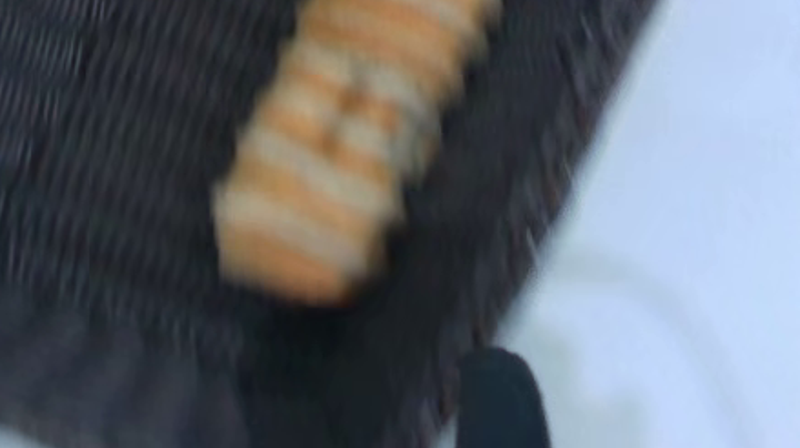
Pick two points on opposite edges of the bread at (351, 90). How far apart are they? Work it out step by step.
Actual span ≈ 6.2 cm
Endpoints: (281, 56), (440, 133)
Apparent span = √((440 − 281)² + (133 − 56)²) = 177 px
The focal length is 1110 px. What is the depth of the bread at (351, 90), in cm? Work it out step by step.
Distance = focal length × actual span / apparent span = 1110 × 6.2 / 177 = 38.9 cm
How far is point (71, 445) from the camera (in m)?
0.315
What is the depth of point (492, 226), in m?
0.321
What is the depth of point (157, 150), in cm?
42.1
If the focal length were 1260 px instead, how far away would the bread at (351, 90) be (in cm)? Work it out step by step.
Distance = focal length × actual span / apparent span = 1260 × 6.2 / 177 = 44.1 cm
